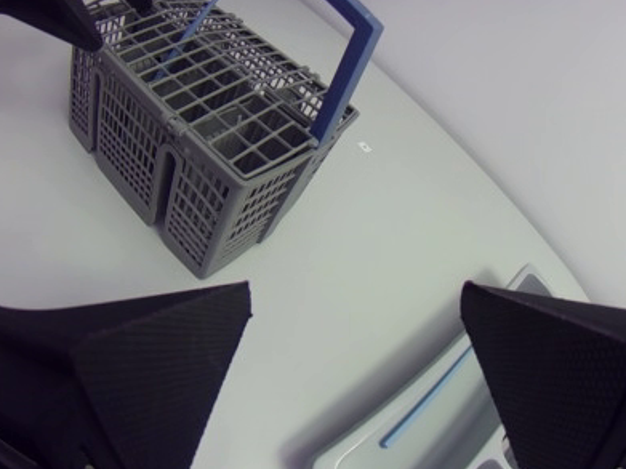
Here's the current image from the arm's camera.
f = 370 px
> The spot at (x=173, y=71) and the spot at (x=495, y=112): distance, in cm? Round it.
Around 59 cm.
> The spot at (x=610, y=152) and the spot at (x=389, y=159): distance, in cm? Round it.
Around 41 cm.
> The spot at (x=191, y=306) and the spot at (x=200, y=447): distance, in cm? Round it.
Around 18 cm.
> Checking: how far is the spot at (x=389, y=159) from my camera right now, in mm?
Around 499 mm.
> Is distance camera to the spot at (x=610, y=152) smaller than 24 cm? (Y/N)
N.
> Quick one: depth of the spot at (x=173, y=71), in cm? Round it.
Around 22 cm.
